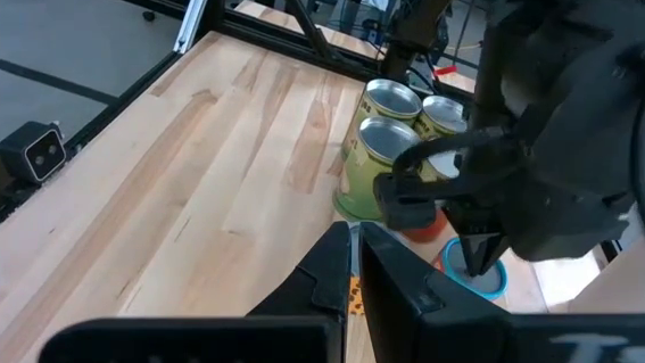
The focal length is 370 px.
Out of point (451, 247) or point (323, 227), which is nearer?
point (451, 247)

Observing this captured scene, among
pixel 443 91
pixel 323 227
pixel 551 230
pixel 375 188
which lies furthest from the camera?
pixel 443 91

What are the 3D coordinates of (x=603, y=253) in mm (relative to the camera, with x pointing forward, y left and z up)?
(547, -422, -108)

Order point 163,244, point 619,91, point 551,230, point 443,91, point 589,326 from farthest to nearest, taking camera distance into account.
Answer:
point 443,91
point 163,244
point 551,230
point 619,91
point 589,326

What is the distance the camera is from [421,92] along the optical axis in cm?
70.9

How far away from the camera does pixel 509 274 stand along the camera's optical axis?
1.535 feet

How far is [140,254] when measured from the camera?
1.190ft

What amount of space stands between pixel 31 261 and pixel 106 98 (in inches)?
67.65

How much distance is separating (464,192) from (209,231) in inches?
10.50

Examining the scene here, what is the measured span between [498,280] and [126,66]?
216.5 centimetres

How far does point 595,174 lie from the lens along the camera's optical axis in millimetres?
174

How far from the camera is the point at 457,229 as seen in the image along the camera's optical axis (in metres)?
0.274

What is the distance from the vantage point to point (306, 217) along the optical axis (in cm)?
44.8

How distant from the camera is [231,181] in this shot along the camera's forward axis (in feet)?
1.498

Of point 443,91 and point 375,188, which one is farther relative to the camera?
point 443,91

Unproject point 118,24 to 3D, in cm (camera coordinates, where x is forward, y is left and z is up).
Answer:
(226.4, 125.1, 96.5)

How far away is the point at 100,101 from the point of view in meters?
1.758

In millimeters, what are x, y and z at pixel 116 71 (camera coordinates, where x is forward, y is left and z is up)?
(1950, 1087, 583)

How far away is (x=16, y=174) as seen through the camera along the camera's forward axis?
366 mm

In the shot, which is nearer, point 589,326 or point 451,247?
point 589,326

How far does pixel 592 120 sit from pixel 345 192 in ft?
0.841

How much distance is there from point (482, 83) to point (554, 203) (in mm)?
86

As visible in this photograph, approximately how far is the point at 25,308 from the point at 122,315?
7.4cm
